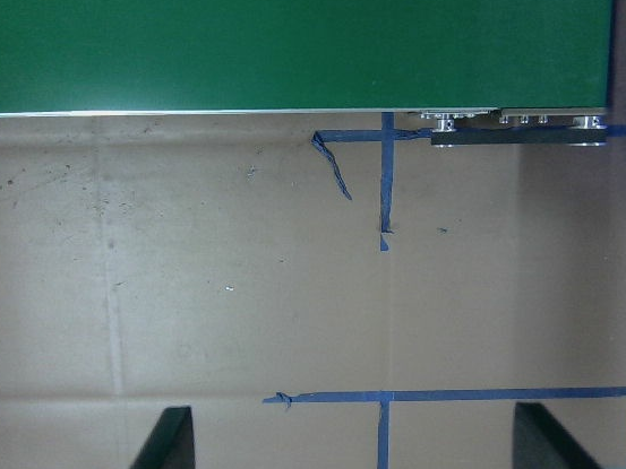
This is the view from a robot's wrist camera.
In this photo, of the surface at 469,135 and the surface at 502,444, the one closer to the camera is the surface at 469,135.
